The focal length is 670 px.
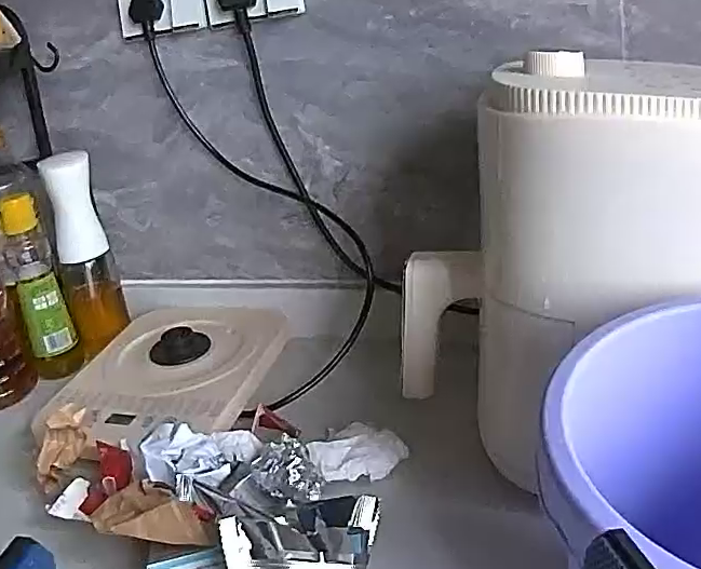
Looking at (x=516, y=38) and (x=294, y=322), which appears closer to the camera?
(x=516, y=38)

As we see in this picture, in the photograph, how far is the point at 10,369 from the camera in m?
0.568

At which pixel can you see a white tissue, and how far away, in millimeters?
(364,450), 434 millimeters

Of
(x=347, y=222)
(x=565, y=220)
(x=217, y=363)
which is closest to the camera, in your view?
(x=565, y=220)

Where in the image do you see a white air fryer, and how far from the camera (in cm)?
(638,245), 30.9 cm

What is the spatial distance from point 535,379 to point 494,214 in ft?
0.314

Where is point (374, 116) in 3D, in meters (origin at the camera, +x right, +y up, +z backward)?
(0.021, 0.143, -0.553)

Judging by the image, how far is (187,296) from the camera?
0.666m

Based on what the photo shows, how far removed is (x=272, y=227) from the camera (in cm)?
62.1

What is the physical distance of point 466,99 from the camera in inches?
20.82

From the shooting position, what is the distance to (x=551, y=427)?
21.7 cm

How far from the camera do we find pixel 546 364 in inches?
14.06

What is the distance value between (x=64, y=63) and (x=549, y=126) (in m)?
0.499

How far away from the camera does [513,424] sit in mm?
392

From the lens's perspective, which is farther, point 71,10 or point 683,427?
point 71,10

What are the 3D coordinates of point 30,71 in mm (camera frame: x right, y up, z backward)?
(-312, 218, -583)

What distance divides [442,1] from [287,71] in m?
0.145

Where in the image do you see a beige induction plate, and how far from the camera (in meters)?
(165,369), 0.552 meters

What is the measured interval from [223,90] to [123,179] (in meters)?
0.147

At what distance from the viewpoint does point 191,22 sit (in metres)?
0.541
